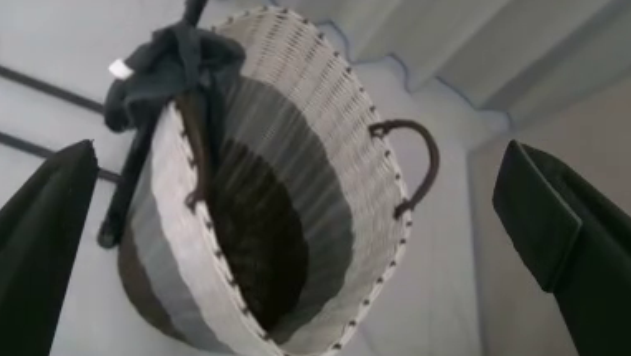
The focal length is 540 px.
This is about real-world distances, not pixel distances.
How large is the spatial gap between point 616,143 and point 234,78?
0.91 meters

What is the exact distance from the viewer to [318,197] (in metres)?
0.94

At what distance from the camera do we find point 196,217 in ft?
1.94

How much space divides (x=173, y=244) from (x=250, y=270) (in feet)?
1.17

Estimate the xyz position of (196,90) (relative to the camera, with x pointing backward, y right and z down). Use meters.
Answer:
(-0.606, -0.138, -0.101)

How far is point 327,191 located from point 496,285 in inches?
23.44

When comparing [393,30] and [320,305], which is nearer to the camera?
[320,305]

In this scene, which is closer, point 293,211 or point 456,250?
point 293,211

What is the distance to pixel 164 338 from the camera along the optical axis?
94.1 cm

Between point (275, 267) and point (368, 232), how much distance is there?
0.26 metres

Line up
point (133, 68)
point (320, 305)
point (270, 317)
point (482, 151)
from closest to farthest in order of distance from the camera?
point (133, 68) < point (320, 305) < point (270, 317) < point (482, 151)

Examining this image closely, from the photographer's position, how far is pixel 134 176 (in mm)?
1023

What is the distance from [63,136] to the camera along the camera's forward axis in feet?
3.32

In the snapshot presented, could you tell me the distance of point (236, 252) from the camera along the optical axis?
3.402 ft

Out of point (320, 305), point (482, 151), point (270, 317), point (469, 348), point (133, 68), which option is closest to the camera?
point (133, 68)

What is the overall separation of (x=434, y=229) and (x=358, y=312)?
753 millimetres

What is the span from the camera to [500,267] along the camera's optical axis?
1.31m

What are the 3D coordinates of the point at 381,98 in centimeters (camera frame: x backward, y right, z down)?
(-148.0, 17.5, -21.6)

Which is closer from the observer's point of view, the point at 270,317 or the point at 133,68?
the point at 133,68

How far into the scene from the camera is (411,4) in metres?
1.34

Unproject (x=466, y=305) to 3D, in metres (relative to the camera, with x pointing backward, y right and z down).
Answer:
(-1.297, 0.348, 0.299)

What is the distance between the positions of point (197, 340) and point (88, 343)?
239 mm

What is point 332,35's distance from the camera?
4.870ft
